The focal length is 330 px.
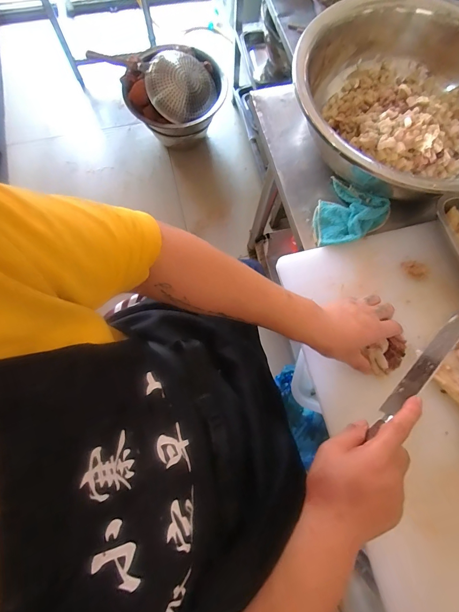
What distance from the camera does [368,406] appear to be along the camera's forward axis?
46.9 centimetres

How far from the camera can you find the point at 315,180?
24.16 inches

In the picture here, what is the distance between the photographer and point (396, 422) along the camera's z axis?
0.350 metres

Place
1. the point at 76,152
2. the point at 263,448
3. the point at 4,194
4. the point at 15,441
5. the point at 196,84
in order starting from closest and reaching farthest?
the point at 15,441, the point at 4,194, the point at 263,448, the point at 196,84, the point at 76,152

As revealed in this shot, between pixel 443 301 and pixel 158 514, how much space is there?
503mm

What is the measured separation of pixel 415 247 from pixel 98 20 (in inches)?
82.37

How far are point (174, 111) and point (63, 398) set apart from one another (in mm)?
1306

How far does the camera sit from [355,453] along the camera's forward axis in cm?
34.5

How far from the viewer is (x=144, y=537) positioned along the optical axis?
0.846ft

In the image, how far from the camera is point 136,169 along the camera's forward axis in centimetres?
151.8

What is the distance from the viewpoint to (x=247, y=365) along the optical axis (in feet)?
1.926

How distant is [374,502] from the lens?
1.081 feet

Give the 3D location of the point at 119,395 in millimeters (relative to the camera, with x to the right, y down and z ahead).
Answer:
(-89, 70, 274)

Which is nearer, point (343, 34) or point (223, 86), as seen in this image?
point (343, 34)

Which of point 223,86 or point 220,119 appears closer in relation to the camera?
point 223,86

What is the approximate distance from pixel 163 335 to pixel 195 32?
6.181 ft

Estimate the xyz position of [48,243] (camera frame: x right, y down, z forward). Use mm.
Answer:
(-133, -48, 241)

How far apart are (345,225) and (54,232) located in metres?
0.480

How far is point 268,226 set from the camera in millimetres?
1378

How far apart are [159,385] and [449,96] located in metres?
0.782

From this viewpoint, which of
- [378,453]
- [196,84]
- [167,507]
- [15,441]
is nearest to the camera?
[15,441]

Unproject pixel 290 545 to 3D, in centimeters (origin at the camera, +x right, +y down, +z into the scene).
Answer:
(5.8, 22.5, 33.1)
